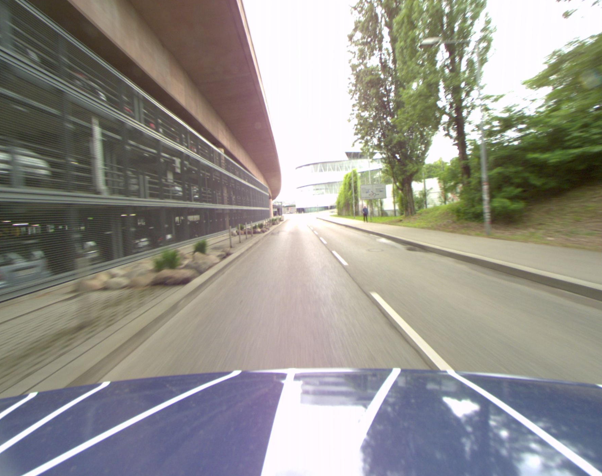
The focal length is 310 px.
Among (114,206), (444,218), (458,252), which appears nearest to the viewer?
(114,206)

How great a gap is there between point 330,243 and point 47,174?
1183 centimetres

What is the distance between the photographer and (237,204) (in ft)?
86.5

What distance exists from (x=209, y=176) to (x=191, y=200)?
3.26 meters

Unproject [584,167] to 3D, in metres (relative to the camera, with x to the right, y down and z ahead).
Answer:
(11.93, -3.02, 13.24)

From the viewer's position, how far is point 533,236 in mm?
12431

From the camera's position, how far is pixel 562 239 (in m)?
11.2

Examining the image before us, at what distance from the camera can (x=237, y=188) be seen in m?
26.6

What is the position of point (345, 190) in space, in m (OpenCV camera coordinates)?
(8.37, -9.28, 59.22)

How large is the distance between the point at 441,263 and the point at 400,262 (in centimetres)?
118

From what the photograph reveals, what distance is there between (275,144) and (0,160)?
35038mm

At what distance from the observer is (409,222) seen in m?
25.5

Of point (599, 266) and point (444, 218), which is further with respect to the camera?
point (444, 218)

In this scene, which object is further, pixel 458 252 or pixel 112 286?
pixel 458 252

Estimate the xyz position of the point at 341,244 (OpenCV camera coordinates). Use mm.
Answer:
(1936, 278, 15426)

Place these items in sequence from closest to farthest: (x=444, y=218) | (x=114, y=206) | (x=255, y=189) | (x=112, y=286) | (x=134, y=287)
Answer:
(x=134, y=287)
(x=112, y=286)
(x=114, y=206)
(x=444, y=218)
(x=255, y=189)

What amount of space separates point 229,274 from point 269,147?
3450cm

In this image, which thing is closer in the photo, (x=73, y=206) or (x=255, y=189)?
(x=73, y=206)

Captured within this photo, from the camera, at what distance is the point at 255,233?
21.3 meters

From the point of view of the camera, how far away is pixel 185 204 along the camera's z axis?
14250mm

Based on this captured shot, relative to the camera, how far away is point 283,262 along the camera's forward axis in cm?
1043

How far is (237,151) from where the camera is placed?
32652 mm

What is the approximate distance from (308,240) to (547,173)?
471 inches
